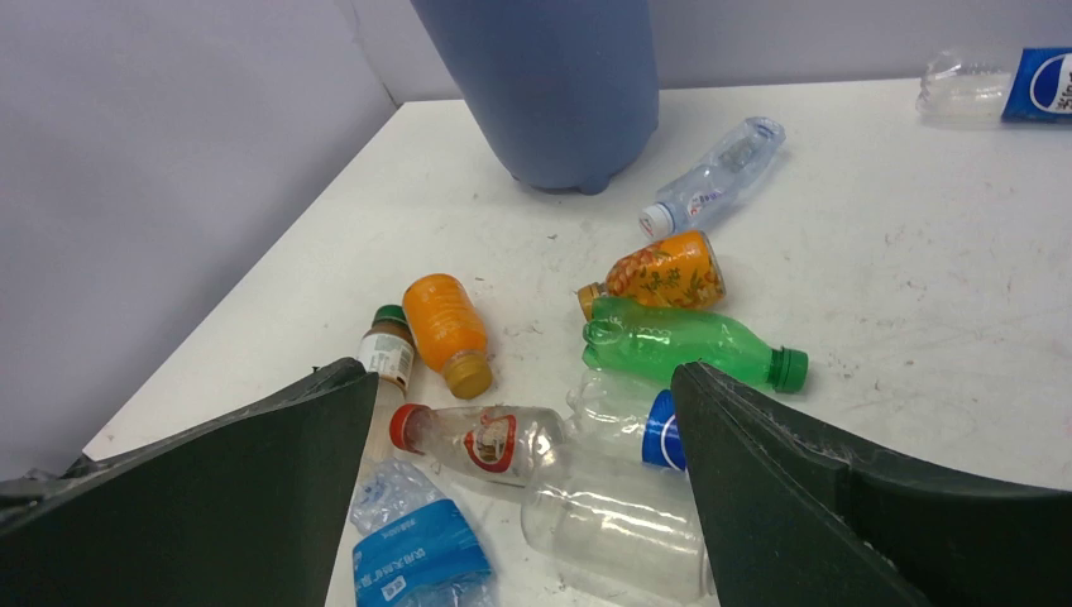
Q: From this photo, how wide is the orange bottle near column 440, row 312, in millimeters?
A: 62 mm
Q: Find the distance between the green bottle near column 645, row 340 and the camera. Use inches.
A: 15.8 in
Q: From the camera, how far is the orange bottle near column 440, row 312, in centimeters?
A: 49.3 cm
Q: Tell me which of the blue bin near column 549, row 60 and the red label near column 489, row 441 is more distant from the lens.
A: The blue bin
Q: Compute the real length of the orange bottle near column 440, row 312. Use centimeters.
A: 12.3 cm
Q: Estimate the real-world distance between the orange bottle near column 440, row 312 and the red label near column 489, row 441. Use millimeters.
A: 147 mm
